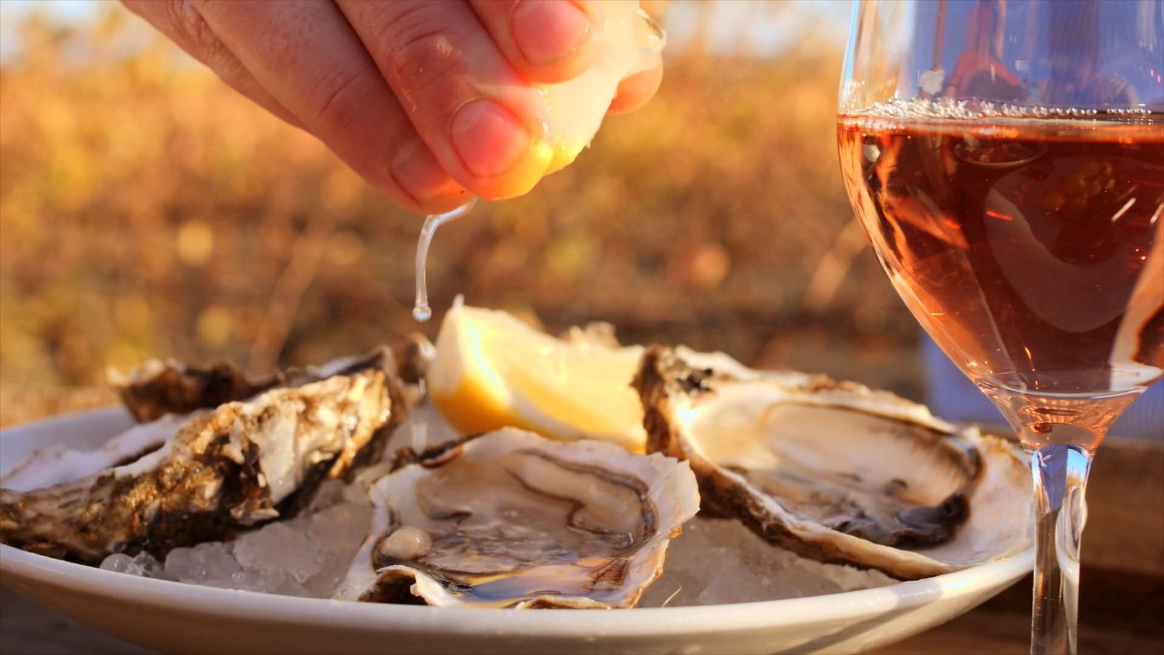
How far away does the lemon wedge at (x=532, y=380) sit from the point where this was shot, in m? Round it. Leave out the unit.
0.36
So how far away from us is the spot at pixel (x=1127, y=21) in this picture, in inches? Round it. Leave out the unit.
9
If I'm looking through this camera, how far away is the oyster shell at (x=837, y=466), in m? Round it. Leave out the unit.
0.33
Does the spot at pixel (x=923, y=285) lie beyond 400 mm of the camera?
No.
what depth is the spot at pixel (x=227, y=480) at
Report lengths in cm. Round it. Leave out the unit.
29
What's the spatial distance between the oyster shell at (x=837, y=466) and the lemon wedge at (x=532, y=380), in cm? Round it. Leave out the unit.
7
